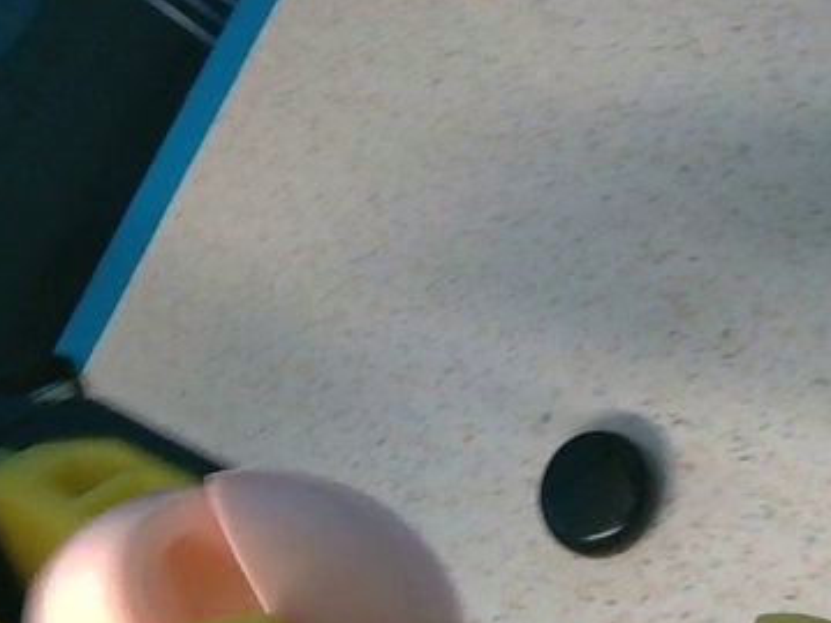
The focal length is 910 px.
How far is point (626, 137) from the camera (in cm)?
42.7
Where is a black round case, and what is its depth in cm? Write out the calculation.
Pixel: (598, 489)
Edge pixels: (553, 537), (643, 447)
Apparent size = sqrt((643 - 553)^2 + (537 - 447)^2) = 127 px
Real size: about 4.8 cm
Depth = focal length * real size / apparent size = 910 * 4.8 / 127 = 34.4 cm
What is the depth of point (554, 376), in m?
0.398
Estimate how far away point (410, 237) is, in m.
0.490
